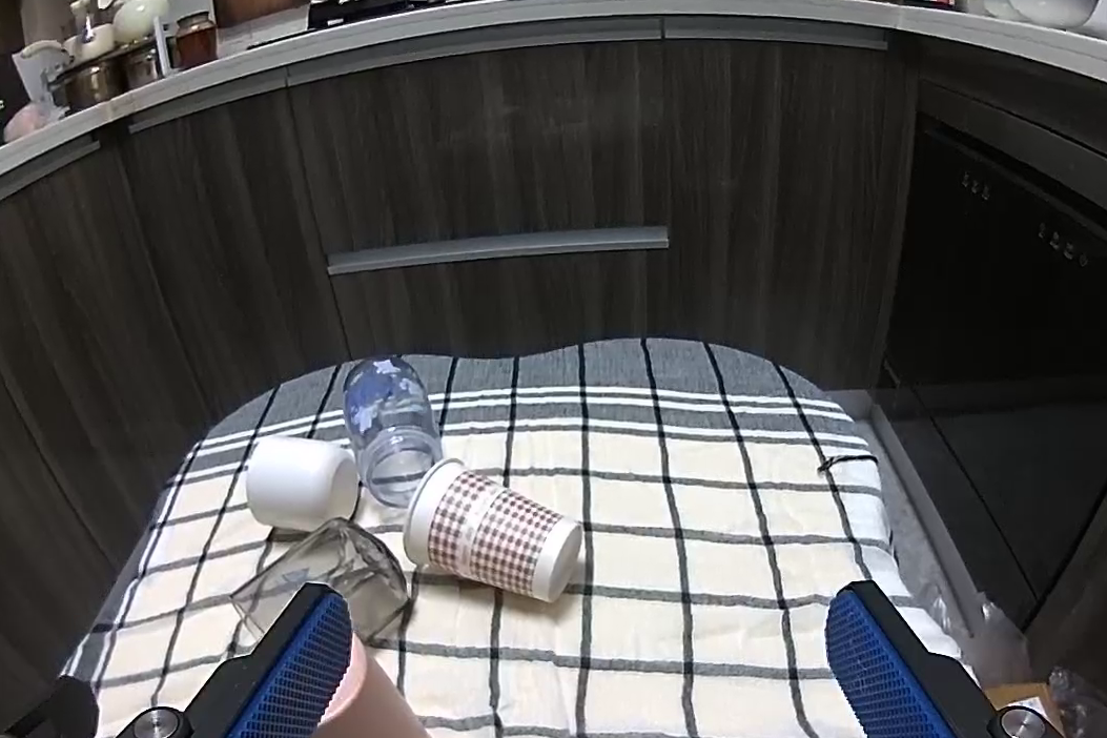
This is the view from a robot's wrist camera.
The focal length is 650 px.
Would a 2.8 cm slot accommodate the paper cup seen at <470, 527> widthwise? Return a boolean.
=> False
Can u tell how long the paper cup seen at <470, 527> is
Reply in plain English.
=> That's around 10.5 cm.
How far back from the lens is the paper cup seen at <470, 527>? Reply in plain English.
=> It's about 37.2 cm away.
